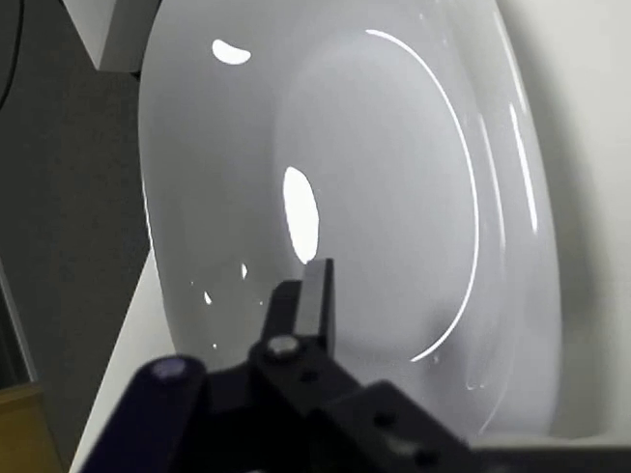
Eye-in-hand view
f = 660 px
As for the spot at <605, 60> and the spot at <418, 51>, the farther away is the spot at <418, 51>.
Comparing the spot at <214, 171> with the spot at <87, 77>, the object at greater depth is the spot at <87, 77>.
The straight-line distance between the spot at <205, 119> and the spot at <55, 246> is 3.208 meters.
